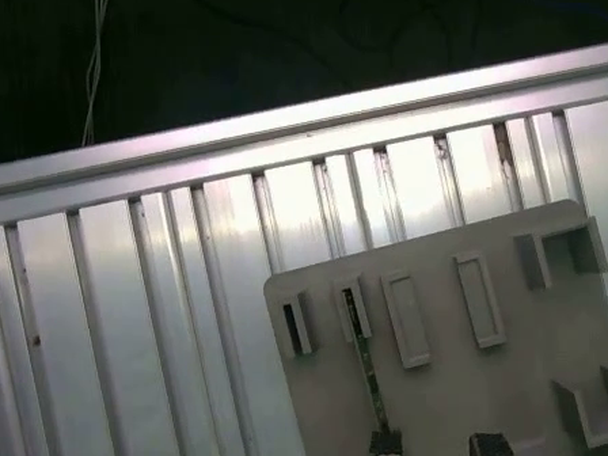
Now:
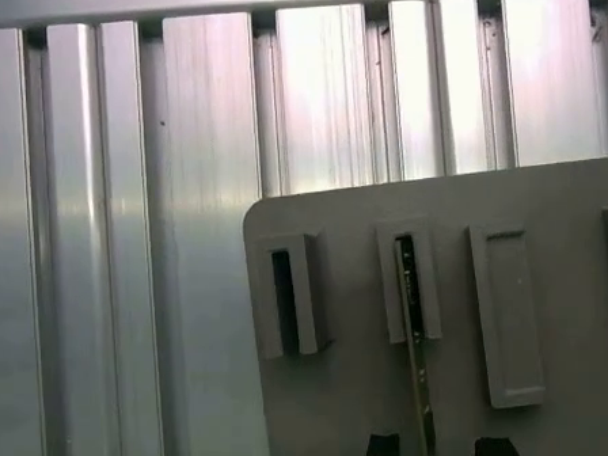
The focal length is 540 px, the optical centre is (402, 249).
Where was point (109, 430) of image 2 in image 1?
[205, 409]
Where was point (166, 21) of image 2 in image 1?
[205, 184]
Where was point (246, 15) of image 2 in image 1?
[248, 175]
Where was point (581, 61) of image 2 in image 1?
[433, 175]
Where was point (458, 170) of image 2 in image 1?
[374, 242]
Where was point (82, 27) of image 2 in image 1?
[159, 194]
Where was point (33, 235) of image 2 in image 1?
[149, 310]
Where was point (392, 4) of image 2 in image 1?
[327, 159]
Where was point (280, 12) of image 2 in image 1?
[266, 171]
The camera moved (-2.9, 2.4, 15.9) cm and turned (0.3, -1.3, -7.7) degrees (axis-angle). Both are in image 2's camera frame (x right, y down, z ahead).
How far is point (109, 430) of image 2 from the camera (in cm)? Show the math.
Same point in image 1: (205, 409)
Lens distortion: small
Without the rotation = (205, 409) rotated by (-0.3, 1.3, 7.7) degrees = (199, 384)
Disparity in x = 199 - 109 = 90 px
Pixels from centre = 199 - 402 = -203 px
Depth = (focal length * move right - pixels from centre * move ahead) / disparity = (540 * (-2.9) - (-203) * 15.9) / 90 = (-1566 - (-3227.7)) / 90 = 1661.7 / 90 = 18.5 cm
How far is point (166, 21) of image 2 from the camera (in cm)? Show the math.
Same point in image 1: (205, 184)
Lens distortion: small
Without the rotation = (205, 184) rotated by (-0.3, 1.3, 7.7) degrees = (229, 163)
Disparity in y = 163 - 21 = 142 px
Pixels from centre = 163 - 249 = -86 px
Depth = (focal length * move down - pixels from centre * move ahead) / disparity = (540 * 2.4 - (-86) * 15.9) / 142 = (1296 - (-1367.4)) / 142 = 2663.4 / 142 = 18.8 cm
